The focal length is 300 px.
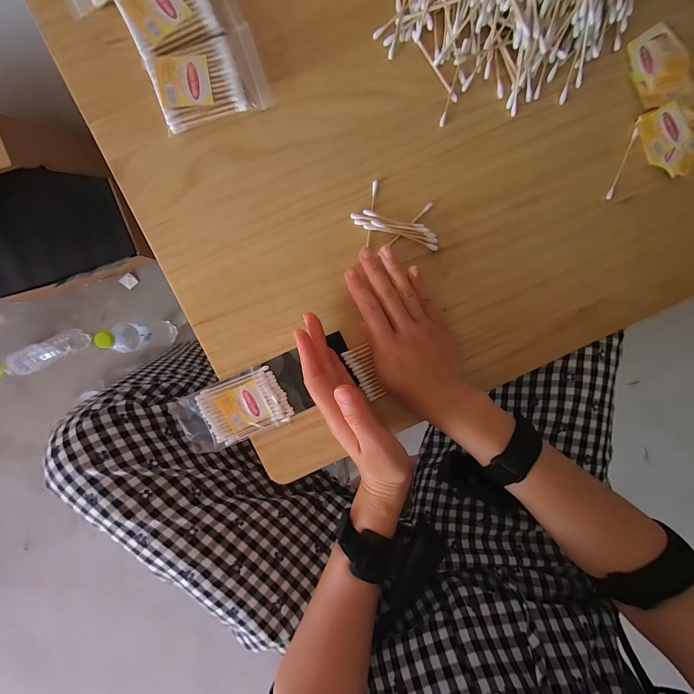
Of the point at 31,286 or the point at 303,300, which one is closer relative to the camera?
the point at 303,300

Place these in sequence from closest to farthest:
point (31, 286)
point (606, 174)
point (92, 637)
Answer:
point (606, 174), point (31, 286), point (92, 637)

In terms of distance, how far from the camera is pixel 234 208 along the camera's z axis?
11.08 inches

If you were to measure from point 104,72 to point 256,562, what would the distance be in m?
0.476

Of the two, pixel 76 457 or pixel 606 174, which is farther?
pixel 606 174

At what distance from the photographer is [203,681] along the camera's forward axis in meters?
1.190

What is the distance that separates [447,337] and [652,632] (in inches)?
10.60

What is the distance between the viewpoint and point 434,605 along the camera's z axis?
11.46 inches

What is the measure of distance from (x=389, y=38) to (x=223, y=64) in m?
0.151

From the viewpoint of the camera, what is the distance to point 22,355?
742 mm

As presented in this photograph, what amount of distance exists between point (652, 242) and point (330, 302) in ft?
1.145

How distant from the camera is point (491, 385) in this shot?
313 millimetres

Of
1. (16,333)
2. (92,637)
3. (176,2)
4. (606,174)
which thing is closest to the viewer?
(176,2)

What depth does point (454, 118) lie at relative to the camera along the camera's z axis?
285 millimetres

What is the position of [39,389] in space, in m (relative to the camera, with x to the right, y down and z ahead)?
(-0.898, 0.125, 0.863)

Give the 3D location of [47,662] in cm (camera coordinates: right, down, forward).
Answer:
(-97.3, 102.4, 96.1)

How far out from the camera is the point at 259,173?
0.278m

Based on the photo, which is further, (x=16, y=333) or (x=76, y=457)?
(x=16, y=333)

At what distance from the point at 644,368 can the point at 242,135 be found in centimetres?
149.0

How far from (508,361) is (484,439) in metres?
0.102

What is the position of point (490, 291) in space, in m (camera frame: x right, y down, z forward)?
(0.151, -0.059, 0.312)

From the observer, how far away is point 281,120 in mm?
272

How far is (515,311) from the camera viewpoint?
0.318 meters
